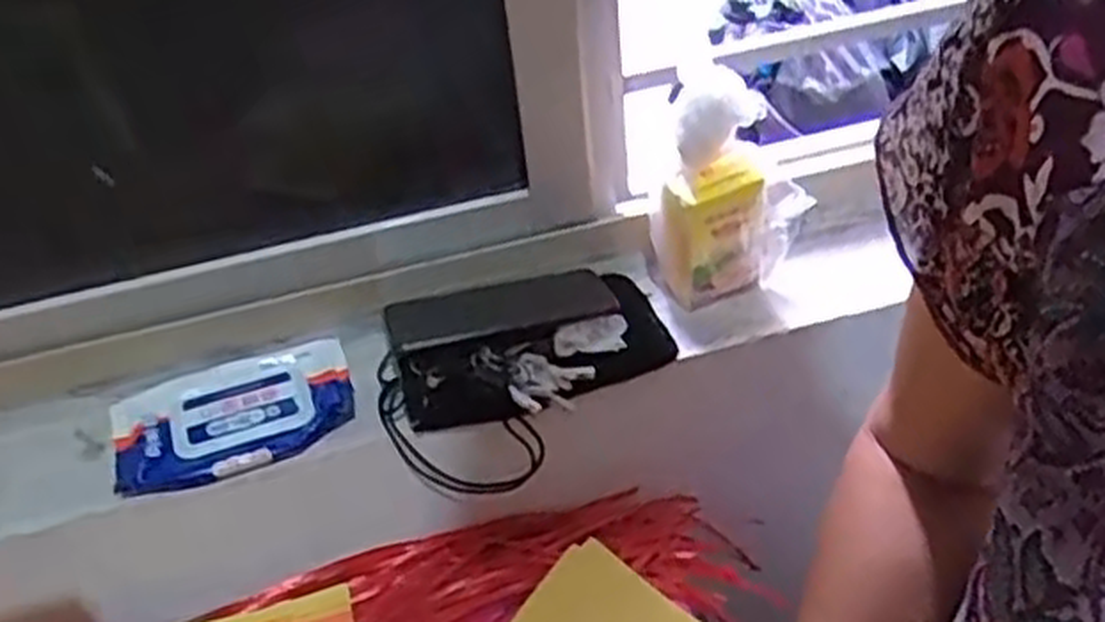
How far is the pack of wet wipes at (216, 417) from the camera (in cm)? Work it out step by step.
Edge pixels: (114, 456), (353, 385)
Physical span: about 18.3 cm
Apparent span = sqrt((353 - 114)^2 + (456 - 385)^2) = 249 px
Focal length: about 990 px
Depth = focal length * physical span / apparent span = 990 * 18.3 / 249 = 72.8 cm
